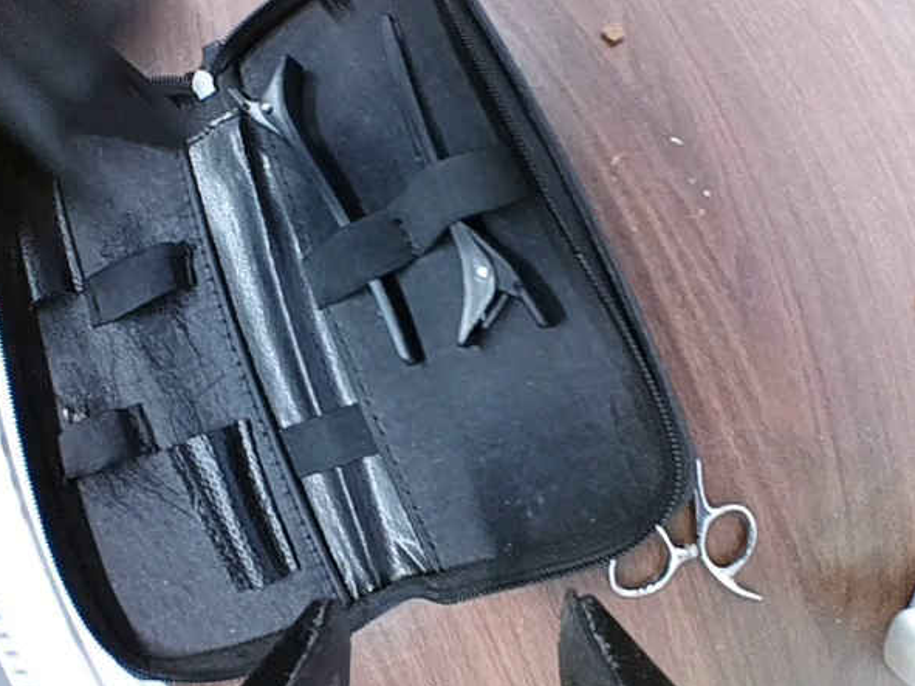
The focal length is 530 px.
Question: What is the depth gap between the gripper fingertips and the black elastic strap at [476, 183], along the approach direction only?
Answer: 0.088 m in the pointing direction.

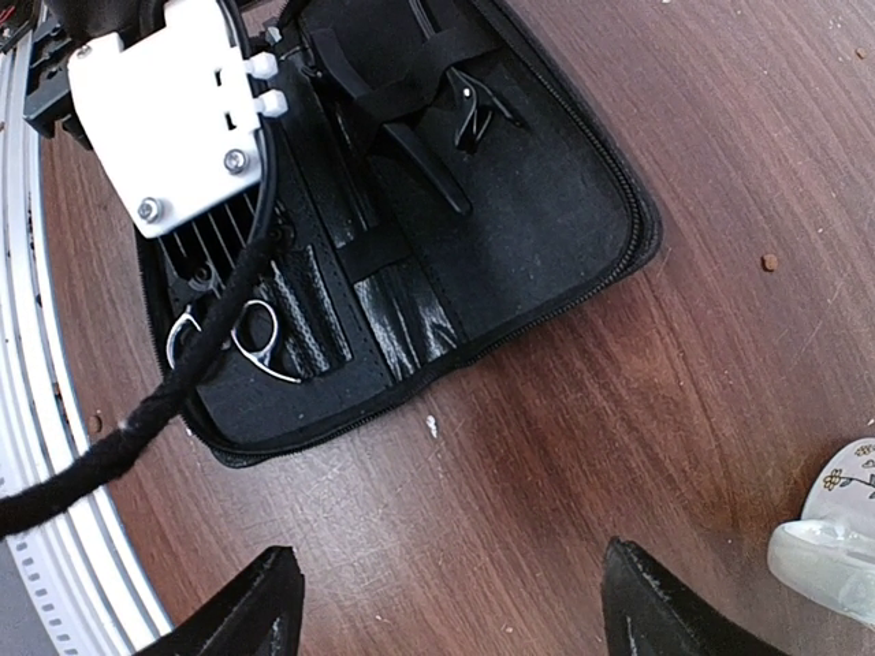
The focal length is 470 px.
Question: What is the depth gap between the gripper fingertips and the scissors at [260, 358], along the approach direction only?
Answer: 0.105 m in the pointing direction.

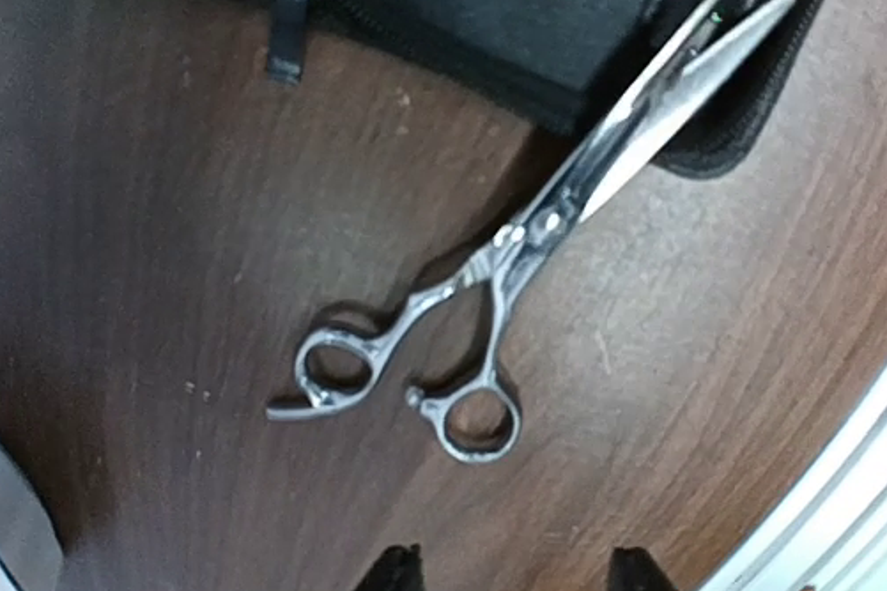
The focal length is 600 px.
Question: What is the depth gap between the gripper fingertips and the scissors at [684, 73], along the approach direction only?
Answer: 0.055 m in the pointing direction.

